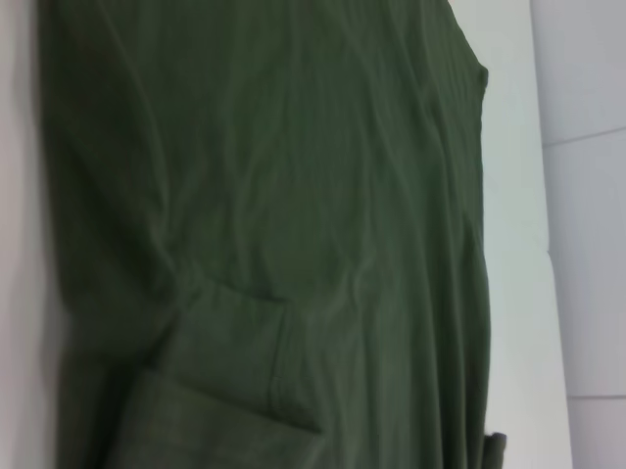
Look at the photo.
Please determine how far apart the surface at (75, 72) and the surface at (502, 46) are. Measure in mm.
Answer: 685 mm
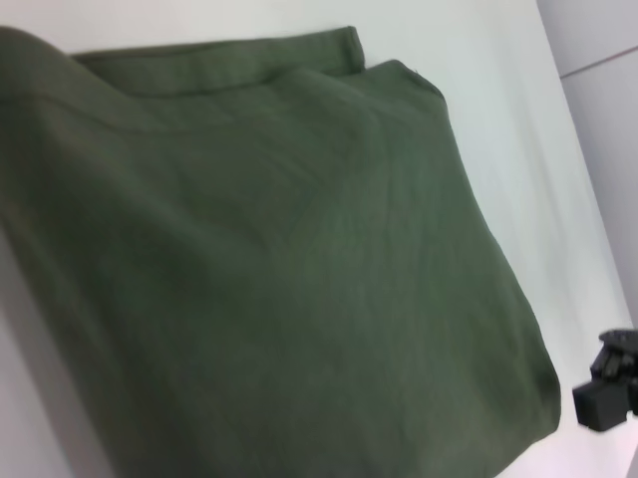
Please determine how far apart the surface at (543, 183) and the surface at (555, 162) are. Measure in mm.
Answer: 64 mm
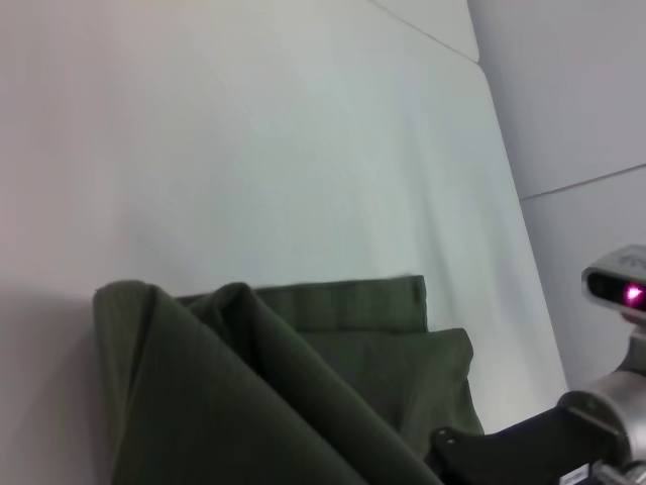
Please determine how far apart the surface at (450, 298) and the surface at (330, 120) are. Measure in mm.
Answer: 220 mm
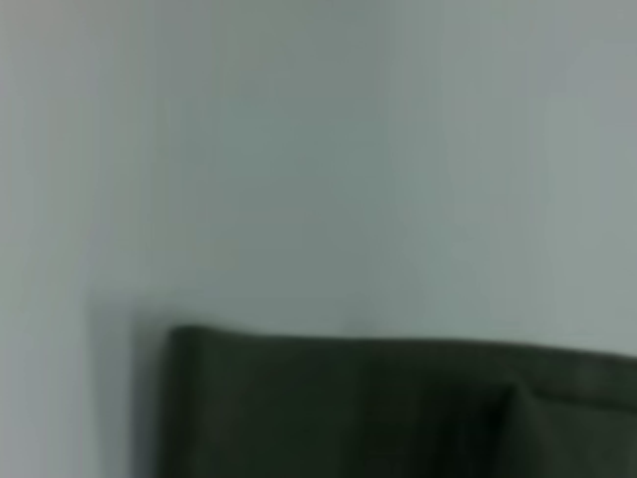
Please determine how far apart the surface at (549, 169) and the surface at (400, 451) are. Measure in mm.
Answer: 102 mm
